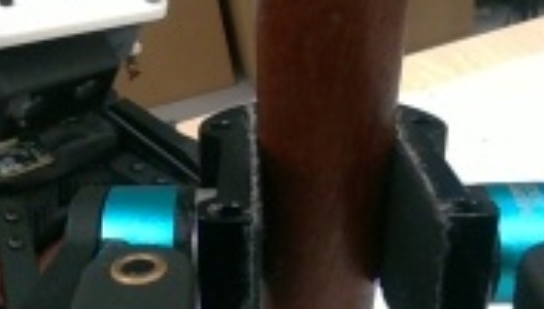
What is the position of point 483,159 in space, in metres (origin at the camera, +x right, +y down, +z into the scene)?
(0.155, 0.003, 0.499)

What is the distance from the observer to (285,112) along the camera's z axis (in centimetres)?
8.6

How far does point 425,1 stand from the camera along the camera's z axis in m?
2.061

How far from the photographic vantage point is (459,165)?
49.7 cm

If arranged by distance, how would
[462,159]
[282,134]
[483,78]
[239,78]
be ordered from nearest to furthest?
[282,134]
[462,159]
[483,78]
[239,78]

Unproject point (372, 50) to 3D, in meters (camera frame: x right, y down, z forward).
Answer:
(0.012, -0.013, 0.081)

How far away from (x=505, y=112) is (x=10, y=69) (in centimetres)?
44.4

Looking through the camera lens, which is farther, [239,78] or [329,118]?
[239,78]

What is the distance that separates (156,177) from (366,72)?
163mm

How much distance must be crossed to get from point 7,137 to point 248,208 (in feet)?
0.520

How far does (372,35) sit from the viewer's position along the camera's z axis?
8.0 cm

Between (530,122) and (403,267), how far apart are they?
47.8cm

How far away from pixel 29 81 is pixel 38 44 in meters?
0.014

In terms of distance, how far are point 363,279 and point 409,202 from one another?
2.0 cm

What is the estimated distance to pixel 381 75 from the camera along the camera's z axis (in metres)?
0.084

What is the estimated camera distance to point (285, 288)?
0.103 meters

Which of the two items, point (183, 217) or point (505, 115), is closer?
point (183, 217)

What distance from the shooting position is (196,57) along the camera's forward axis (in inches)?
80.22

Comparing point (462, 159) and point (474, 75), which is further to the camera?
point (474, 75)

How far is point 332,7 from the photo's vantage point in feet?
0.254

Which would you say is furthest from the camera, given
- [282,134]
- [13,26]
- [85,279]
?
[13,26]

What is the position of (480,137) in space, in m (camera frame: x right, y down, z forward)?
(0.160, -0.013, 0.523)

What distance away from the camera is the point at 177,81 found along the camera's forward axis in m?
2.056
